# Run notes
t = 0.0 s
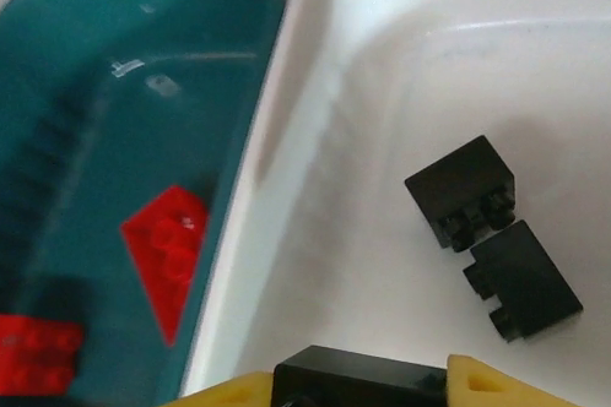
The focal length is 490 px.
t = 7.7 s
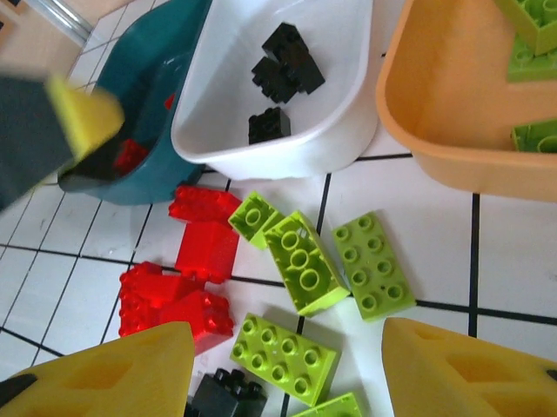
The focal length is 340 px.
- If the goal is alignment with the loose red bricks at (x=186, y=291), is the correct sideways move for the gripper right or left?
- left
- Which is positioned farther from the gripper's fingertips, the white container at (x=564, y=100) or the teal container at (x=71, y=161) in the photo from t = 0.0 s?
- the teal container
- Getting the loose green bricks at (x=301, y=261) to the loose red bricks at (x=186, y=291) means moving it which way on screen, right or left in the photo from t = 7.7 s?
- left
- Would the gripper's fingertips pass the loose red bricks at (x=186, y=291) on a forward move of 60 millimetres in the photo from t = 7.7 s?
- no
